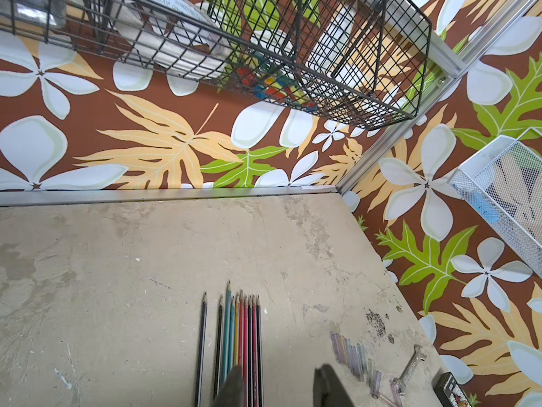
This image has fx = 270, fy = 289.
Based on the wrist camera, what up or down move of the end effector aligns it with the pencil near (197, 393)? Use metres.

down 0.24

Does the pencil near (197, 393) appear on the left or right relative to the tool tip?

left

